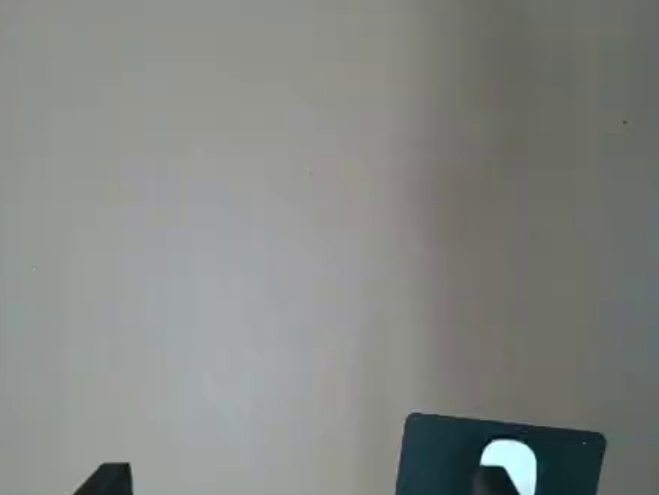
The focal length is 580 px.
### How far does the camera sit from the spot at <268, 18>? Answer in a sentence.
It's roughly 0.552 m from the lens.

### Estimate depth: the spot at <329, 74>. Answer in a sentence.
It's about 0.555 m away.

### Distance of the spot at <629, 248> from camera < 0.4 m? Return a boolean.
false

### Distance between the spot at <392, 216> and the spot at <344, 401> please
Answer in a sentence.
It's about 0.194 m.

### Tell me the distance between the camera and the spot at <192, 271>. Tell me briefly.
0.579 m.

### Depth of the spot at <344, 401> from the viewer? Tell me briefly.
Looks like 0.586 m.

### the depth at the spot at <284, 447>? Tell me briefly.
0.594 m.

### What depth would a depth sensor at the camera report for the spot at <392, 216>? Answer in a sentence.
It's 0.566 m away.

